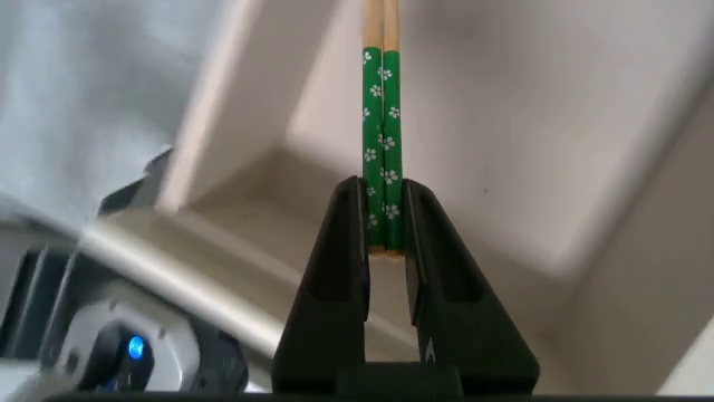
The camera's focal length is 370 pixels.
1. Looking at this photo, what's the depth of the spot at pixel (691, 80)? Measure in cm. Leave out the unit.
29.1
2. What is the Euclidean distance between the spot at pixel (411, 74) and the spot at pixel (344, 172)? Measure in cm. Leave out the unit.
11.7
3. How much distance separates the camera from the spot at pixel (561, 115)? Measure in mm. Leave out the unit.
329
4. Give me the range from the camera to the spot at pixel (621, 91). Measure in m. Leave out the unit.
0.311
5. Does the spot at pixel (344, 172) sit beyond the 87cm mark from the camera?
no
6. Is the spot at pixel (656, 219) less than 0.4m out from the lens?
yes
